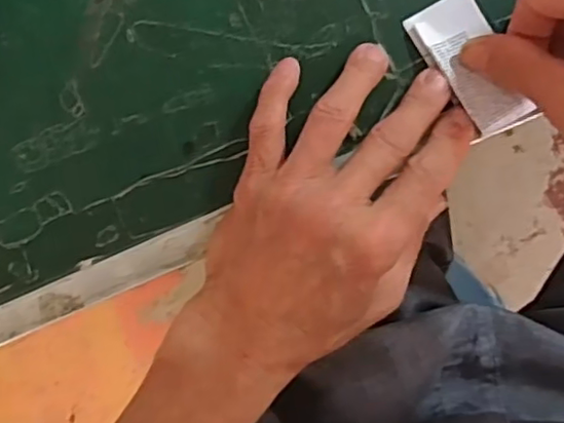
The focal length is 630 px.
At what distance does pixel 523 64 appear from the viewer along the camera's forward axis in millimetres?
296

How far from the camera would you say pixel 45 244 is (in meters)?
0.335

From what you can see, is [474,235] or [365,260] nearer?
[365,260]

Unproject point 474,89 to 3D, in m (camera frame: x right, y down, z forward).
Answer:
(0.093, -0.061, 0.319)

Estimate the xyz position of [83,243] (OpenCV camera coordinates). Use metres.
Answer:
(-0.109, 0.018, 0.333)

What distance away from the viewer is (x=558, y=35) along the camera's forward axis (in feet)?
1.006

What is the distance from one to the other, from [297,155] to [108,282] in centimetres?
12.6

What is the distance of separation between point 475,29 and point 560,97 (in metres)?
0.062

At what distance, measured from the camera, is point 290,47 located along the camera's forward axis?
1.073ft

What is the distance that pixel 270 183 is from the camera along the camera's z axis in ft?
0.964

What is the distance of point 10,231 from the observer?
1.094ft

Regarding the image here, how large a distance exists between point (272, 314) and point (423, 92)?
5.15 inches

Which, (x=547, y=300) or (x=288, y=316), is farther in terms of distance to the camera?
(x=547, y=300)

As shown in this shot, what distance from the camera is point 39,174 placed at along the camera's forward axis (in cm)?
33.4

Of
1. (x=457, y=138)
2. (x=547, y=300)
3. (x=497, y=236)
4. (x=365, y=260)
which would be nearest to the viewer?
(x=365, y=260)

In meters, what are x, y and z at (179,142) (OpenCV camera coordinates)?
(-0.056, -0.038, 0.331)

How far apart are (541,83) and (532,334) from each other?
0.205 meters

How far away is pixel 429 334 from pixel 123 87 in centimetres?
24.8

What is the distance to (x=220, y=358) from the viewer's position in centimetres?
30.4

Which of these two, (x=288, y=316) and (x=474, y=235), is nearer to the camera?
(x=288, y=316)

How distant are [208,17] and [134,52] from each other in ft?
0.146

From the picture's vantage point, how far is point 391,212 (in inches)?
11.21

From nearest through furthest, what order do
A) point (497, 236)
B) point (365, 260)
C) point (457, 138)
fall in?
point (365, 260) < point (457, 138) < point (497, 236)
